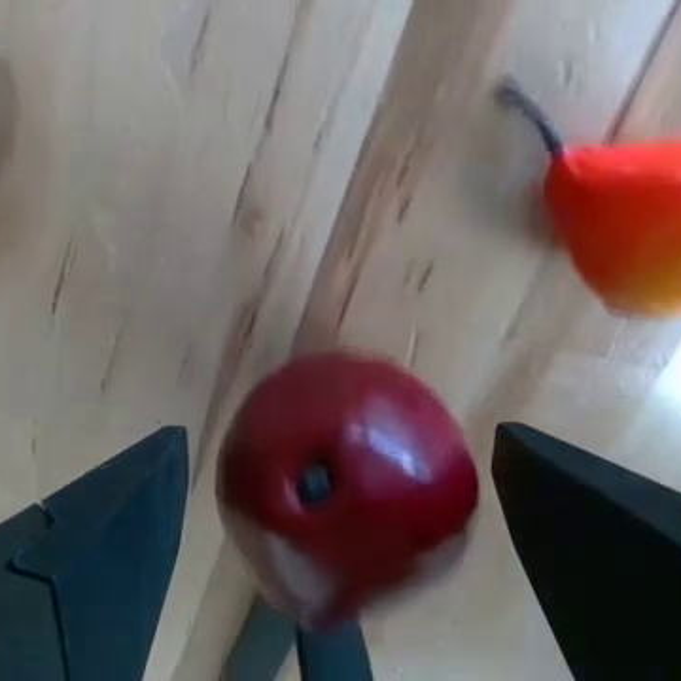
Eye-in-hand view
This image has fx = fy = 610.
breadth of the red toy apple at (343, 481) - 4.1 centimeters.
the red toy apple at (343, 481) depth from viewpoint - 9.3 centimeters.
